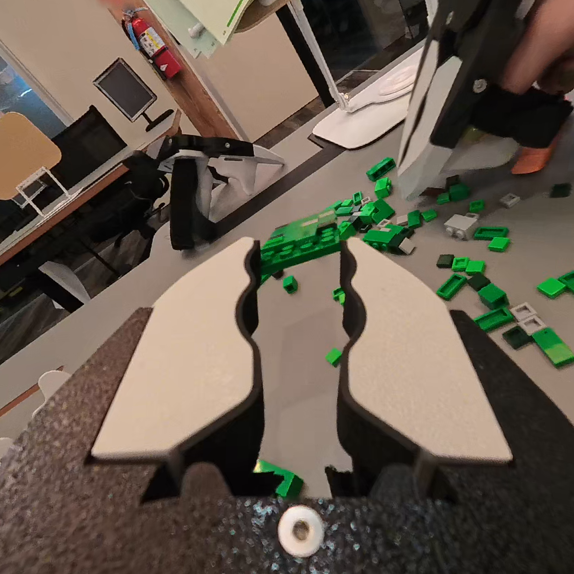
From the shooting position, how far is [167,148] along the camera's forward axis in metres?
0.404

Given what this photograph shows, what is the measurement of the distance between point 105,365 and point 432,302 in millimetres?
78

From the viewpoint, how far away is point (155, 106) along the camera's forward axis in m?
3.158

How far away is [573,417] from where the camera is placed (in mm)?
131

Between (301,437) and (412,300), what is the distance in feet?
0.386

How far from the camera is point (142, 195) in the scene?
160.9 cm

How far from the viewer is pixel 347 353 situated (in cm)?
8.2

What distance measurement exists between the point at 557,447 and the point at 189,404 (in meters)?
0.064

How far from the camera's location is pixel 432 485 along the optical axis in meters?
0.065

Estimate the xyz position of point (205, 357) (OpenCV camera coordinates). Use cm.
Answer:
(-1.7, 1.5, 8.2)

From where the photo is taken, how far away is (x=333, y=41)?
3477 mm

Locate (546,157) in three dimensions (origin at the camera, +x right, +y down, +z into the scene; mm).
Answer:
(158, -80, 221)

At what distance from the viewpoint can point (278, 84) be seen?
3.553 m

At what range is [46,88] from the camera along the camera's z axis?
3159 millimetres

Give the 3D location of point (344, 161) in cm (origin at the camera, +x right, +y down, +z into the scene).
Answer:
(6.2, -13.4, 38.9)
